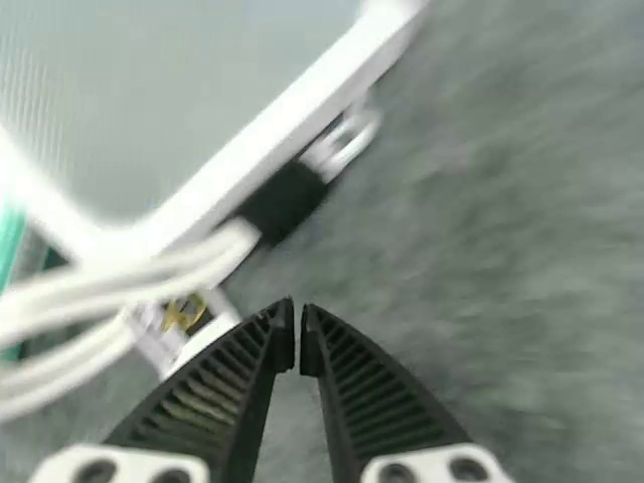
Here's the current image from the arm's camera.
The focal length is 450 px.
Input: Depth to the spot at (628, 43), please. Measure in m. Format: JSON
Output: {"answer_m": 0.172}
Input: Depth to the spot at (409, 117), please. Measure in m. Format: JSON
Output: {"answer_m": 0.167}
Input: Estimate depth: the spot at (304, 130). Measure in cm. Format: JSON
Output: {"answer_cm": 14.2}
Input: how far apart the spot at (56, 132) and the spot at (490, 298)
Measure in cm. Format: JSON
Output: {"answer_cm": 16.6}
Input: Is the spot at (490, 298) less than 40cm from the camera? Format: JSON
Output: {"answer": true}
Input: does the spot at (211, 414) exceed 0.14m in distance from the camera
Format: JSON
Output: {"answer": false}
